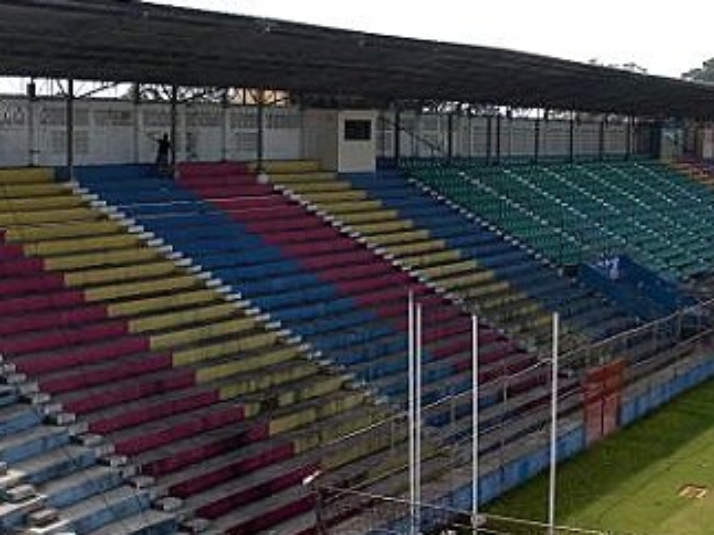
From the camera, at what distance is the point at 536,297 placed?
3260 cm

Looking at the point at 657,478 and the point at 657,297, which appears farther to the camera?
the point at 657,297

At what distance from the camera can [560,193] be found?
42.9 meters

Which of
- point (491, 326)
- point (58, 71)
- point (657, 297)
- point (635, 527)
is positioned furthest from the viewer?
point (657, 297)

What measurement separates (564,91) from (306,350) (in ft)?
60.2

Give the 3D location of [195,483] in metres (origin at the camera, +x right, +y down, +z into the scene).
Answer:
(-2.26, 3.02, 18.32)

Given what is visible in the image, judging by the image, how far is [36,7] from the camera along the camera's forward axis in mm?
18642

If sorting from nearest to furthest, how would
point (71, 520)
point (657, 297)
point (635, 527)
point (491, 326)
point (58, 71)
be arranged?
point (71, 520) < point (635, 527) < point (58, 71) < point (491, 326) < point (657, 297)

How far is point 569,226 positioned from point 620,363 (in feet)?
44.8

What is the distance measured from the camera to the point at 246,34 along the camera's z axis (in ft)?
75.9

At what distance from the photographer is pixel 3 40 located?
69.0ft

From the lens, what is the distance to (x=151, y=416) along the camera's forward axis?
19565 mm

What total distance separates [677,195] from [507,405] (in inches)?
1146

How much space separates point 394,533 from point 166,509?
10.0 ft

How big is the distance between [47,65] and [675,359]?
49.4 ft

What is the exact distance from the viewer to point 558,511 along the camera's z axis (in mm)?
20135

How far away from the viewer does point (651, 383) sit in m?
27.8

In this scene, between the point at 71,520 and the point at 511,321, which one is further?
the point at 511,321

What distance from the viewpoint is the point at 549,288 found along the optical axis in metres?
33.7

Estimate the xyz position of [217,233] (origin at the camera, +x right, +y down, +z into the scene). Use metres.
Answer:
(-2.90, -0.71, 27.31)

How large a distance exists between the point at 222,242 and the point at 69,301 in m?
5.73

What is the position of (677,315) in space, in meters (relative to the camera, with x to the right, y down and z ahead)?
(7.15, 1.06, 29.98)

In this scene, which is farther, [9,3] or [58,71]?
[58,71]
